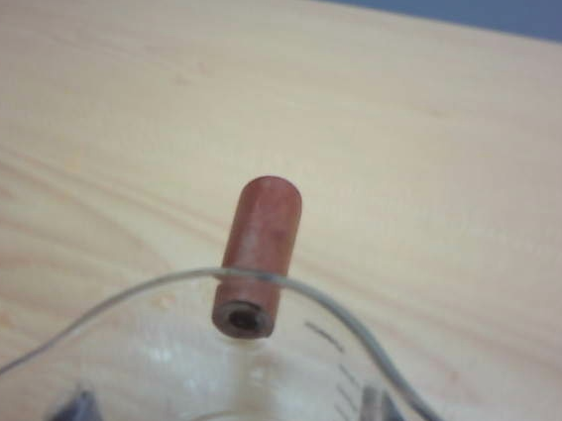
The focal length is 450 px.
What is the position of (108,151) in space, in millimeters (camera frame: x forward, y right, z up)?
(233, -89, 31)

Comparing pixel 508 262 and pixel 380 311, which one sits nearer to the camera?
pixel 380 311

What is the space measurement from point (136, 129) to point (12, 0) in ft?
0.897

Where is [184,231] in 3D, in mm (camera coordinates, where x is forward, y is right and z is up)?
(189, -41, -9)

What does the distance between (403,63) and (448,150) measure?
12.6cm

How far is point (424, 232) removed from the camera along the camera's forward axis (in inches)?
7.82

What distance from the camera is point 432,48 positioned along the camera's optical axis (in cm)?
38.3

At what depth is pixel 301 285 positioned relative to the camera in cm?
16.3

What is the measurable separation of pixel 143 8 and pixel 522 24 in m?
0.344

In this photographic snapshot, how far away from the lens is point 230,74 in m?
0.316

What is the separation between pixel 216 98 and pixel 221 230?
12.6cm

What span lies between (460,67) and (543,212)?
0.177 meters

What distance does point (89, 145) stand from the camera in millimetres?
236

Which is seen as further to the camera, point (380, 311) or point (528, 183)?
point (528, 183)

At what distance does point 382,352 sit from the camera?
0.478 ft

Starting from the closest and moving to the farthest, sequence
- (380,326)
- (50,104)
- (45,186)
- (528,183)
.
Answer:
(380,326), (45,186), (528,183), (50,104)

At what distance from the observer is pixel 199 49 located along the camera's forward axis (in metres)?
0.351

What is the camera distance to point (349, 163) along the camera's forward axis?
9.37 inches

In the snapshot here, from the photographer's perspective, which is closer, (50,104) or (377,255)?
(377,255)

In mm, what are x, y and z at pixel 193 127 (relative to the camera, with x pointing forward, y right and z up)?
(258, -50, 47)

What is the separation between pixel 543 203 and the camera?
0.221m

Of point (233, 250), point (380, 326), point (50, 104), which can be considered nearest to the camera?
point (233, 250)

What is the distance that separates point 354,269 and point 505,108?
0.638 ft
